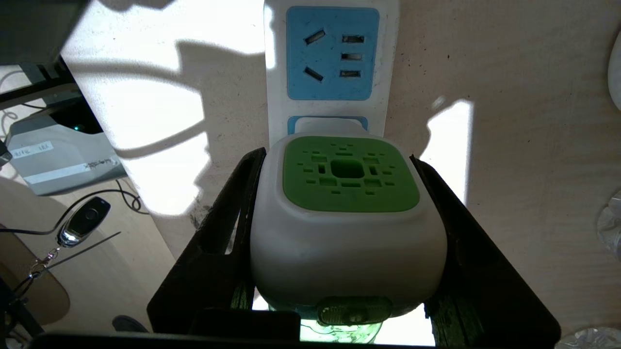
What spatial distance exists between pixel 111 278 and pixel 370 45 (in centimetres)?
155.7

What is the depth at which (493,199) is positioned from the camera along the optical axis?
20.3 centimetres

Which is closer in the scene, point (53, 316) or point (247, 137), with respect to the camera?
point (247, 137)

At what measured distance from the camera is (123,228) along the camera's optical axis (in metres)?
1.175

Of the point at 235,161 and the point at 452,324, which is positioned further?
the point at 235,161

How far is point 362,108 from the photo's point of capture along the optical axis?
14.6 centimetres

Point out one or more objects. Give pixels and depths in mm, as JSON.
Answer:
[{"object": "power strip", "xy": [332, 53], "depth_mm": 133}]

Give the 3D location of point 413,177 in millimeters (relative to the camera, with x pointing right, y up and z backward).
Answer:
(29, 0, -90)

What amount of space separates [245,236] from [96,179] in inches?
34.82

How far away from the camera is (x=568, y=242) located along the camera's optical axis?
0.733ft

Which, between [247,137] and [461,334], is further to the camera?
[247,137]

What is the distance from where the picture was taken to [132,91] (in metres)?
0.162

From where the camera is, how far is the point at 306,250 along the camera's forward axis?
0.236ft

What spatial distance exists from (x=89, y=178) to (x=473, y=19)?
2.968 ft

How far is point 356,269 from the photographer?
0.072 metres

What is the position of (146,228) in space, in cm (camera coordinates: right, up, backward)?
(-61.6, -19.7, -117.2)

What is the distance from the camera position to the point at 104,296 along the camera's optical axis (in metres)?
1.383
